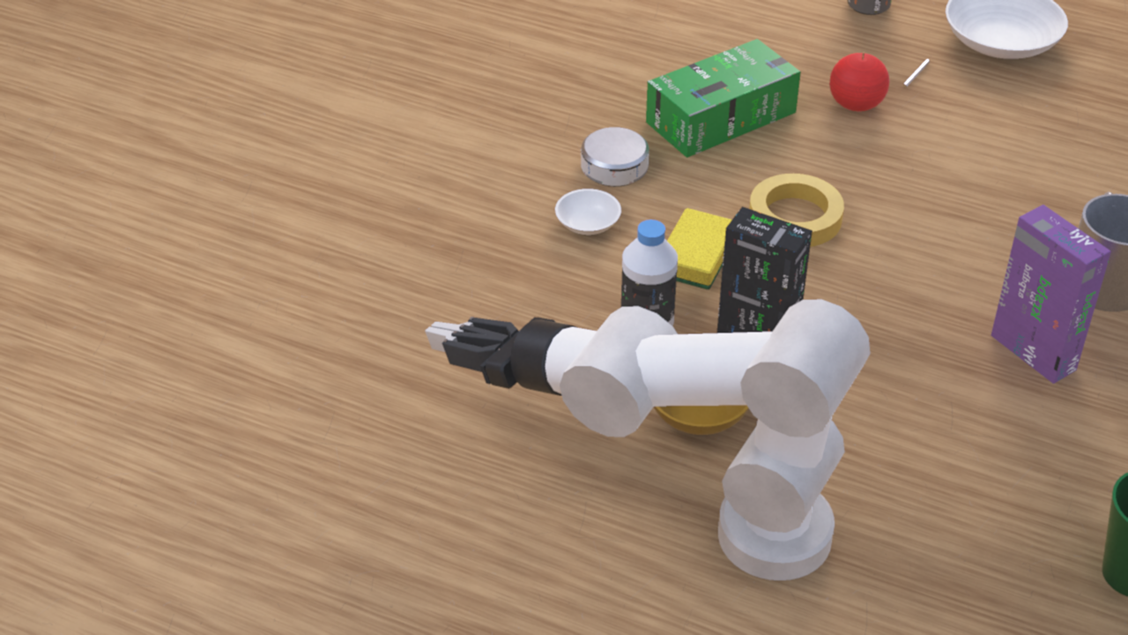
[request] Between the box located at (x=760, y=272) and the bowl located at (x=588, y=211), which is further from where the shot was taken?
[reply] bowl
[request] what depth is pixel (x=826, y=205) at
(Unit: m)
[reply] 2.07
[request] Range to the can located at (x=614, y=157), in m?
[reply] 2.11
[request] depth from camera for pixel (x=449, y=145)
(Unit: m)
[reply] 2.18
